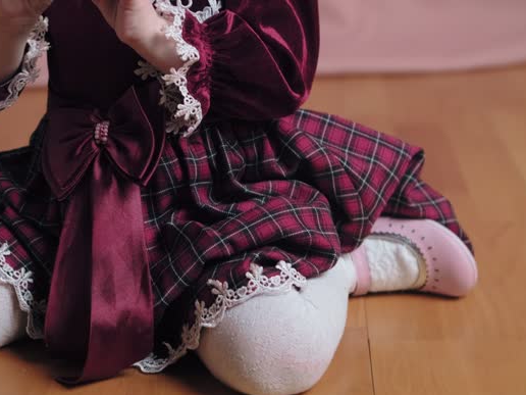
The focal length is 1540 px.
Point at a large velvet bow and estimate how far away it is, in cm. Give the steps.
Position in the image: (102, 233)
Edges: (96, 378), (130, 88)
Size in the image = √((130 − 96)² + (378 − 88)²) = 292 px
Real size ≈ 20.3 cm
Depth = focal length × real size ÷ size in the image = 1540 × 20.3 ÷ 292 = 107.1 cm
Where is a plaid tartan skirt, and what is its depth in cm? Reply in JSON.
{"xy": [209, 216], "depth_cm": 107.5}
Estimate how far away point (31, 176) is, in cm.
112.0
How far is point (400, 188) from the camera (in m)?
1.172
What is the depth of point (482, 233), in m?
1.265
